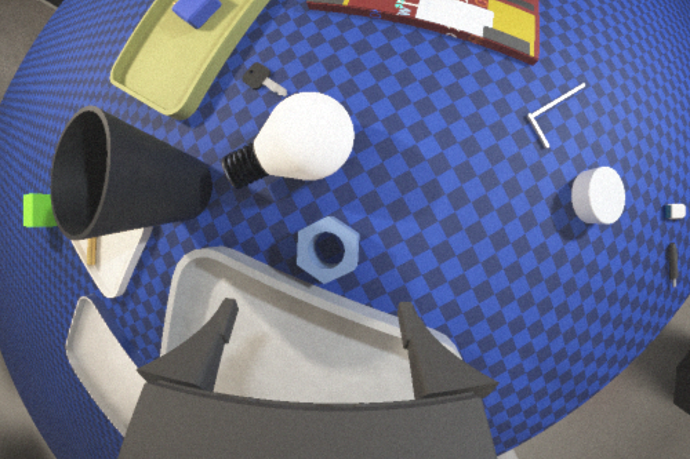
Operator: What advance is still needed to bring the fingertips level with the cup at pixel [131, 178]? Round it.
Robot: 0.03 meters
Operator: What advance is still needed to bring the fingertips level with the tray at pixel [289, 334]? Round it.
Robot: 0.04 meters
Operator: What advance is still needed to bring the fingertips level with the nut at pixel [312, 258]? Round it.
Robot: 0.06 meters
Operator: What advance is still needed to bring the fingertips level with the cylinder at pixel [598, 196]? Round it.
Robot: 0.05 meters
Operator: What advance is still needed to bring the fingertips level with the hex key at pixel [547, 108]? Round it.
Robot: 0.11 meters
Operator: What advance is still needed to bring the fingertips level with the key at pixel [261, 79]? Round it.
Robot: 0.15 meters
